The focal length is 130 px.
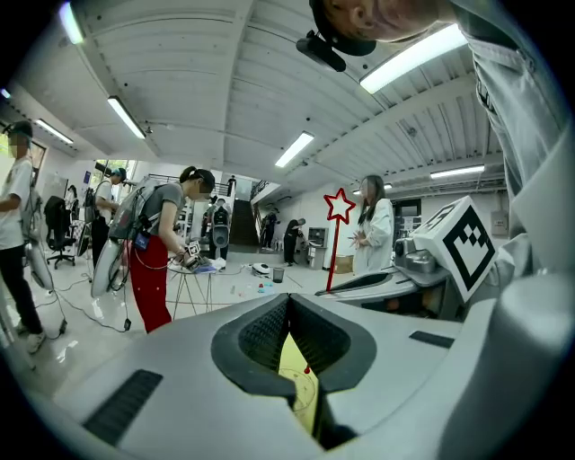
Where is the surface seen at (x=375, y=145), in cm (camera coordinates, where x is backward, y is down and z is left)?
(-237.3, -181.8, -185.3)

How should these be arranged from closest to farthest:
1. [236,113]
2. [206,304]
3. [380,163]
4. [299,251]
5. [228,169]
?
[206,304] → [236,113] → [380,163] → [228,169] → [299,251]

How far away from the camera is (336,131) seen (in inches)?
87.85

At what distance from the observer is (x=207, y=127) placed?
7.082ft

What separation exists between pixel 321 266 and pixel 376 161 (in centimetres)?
364.5

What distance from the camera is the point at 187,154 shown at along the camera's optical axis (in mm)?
3085

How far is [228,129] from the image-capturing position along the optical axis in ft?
7.707

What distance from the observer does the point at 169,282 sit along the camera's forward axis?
1.896 meters

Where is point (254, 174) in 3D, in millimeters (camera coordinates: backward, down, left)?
(-4334, -1839, 1164)

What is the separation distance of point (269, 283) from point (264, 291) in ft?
1.406

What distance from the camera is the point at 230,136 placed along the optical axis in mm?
2273

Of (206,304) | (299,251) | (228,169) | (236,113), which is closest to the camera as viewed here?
(206,304)

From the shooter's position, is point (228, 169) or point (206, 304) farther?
point (228, 169)

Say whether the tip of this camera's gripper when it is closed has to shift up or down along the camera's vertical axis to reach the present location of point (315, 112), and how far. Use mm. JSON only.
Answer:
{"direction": "up", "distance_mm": 2005}

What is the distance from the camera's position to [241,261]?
4.244 m

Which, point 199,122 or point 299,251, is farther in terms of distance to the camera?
point 299,251

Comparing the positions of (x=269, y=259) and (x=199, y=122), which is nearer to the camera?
(x=199, y=122)

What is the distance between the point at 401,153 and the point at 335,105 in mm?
2003

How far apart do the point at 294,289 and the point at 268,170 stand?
374.6 cm

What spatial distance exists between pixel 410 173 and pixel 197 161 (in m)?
6.225

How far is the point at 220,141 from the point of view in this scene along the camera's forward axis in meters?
2.452

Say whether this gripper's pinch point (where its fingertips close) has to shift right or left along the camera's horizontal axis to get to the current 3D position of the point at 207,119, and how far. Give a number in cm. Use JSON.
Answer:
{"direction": "left", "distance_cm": 155.7}

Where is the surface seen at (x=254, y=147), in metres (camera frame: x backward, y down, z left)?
(-3.056, -2.041, 0.864)

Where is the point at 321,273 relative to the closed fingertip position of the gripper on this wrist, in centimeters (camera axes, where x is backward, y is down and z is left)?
(-392.2, 132.8, -98.2)

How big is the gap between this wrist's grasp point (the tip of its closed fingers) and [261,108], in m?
2.736

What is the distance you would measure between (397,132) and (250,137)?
3.019 metres

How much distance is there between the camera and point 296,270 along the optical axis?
404.2 centimetres
